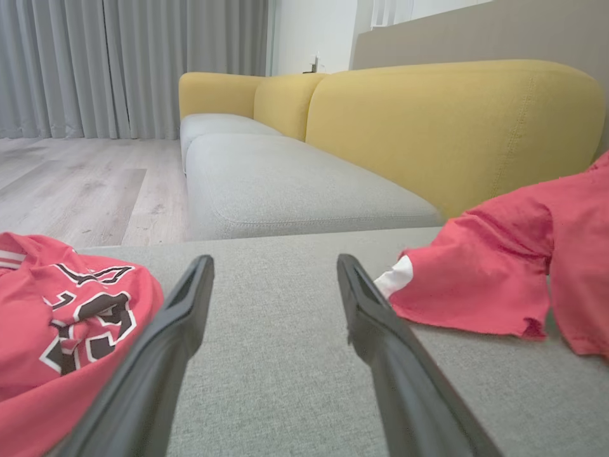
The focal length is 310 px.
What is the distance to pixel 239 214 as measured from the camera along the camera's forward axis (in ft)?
1.980

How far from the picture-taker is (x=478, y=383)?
0.225 m

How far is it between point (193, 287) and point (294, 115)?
5.889 ft

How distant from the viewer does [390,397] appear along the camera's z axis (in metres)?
0.067

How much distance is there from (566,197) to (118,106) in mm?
3680

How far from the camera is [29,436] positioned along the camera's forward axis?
0.448 feet

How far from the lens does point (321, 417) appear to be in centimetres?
18.7

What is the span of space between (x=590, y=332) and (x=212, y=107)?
9.090ft

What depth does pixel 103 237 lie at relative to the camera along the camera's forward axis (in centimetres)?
113.7

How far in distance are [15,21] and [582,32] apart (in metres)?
3.883

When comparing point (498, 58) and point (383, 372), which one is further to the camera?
point (498, 58)

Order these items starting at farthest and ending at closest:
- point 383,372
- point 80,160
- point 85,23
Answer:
point 85,23 > point 80,160 > point 383,372

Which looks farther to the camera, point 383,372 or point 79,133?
point 79,133

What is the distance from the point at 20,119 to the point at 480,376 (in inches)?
156.88

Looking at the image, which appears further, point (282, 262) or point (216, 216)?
point (216, 216)

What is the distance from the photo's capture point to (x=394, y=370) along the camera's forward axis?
6.7 cm

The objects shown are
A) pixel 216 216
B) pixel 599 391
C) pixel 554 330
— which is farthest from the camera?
pixel 216 216

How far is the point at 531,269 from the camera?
298 millimetres

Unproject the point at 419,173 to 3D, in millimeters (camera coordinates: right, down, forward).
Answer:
(319, -153, 905)

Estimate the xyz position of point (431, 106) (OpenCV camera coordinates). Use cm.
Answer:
(33.6, -32.4, 86.3)

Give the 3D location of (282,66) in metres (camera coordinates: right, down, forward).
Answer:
(-0.203, -1.496, 2.901)

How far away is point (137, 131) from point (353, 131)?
2.862m

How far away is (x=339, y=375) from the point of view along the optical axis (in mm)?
216
